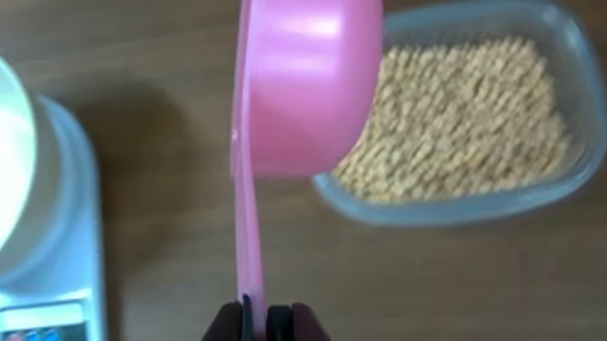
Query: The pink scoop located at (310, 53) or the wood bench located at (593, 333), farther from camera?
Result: the wood bench
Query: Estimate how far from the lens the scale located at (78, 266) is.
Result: 15.2 inches
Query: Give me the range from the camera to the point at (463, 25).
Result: 13.2 inches
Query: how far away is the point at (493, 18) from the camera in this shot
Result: 13.0 inches
